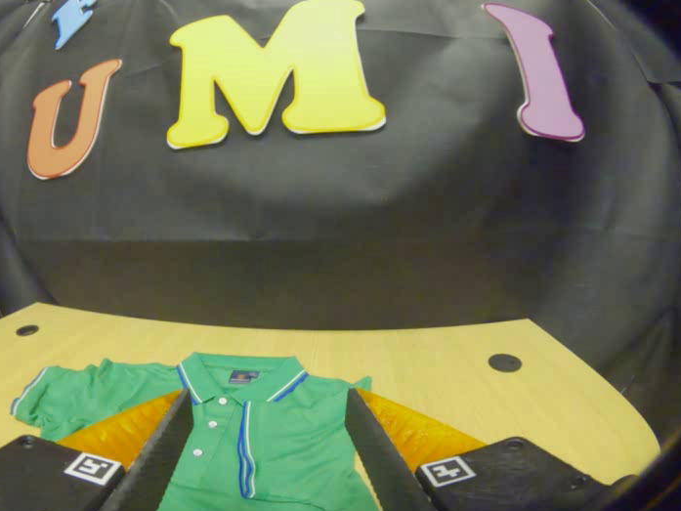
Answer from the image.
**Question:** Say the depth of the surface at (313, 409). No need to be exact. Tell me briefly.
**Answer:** Looks like 0.31 meters.

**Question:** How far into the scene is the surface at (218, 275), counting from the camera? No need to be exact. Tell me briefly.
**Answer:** 0.48 meters from the camera.

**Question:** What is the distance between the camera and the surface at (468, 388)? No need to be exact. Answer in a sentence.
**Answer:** I'd estimate 0.35 meters.

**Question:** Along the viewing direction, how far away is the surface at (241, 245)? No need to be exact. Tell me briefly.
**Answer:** 0.46 meters.

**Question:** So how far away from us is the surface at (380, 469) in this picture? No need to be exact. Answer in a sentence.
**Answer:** Its depth is about 0.09 meters.

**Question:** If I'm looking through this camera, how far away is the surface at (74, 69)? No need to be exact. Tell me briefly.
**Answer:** Close to 0.40 meters.

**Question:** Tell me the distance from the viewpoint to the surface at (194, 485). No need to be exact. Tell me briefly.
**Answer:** Somewhere near 0.18 meters.

